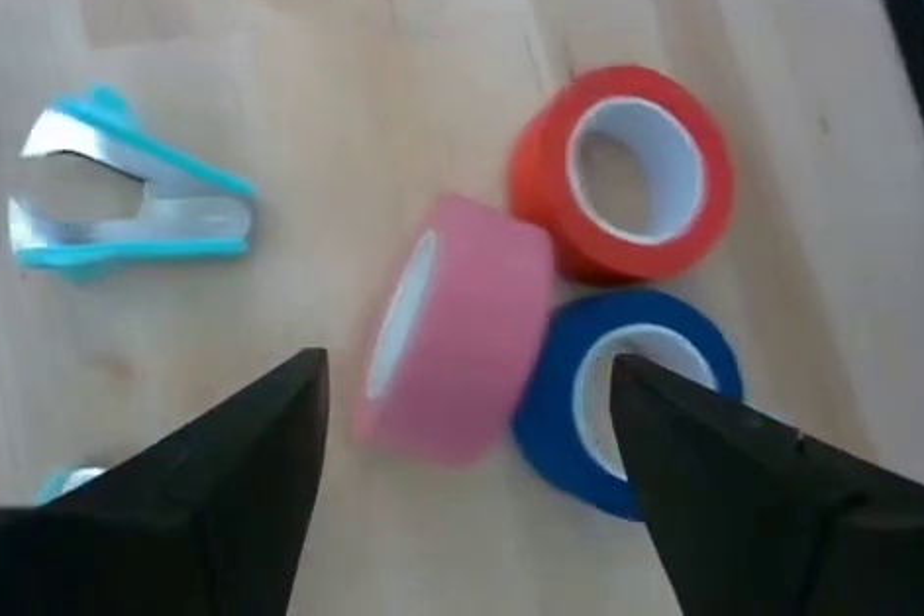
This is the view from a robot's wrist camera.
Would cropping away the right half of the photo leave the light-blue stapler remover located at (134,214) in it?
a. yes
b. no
a
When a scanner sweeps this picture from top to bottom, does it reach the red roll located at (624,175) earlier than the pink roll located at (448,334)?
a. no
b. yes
b
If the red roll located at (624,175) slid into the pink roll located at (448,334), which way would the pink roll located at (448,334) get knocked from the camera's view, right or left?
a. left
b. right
a
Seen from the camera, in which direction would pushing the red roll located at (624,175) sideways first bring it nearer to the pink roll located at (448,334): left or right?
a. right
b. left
b
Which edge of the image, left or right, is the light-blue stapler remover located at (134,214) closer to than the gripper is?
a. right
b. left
b
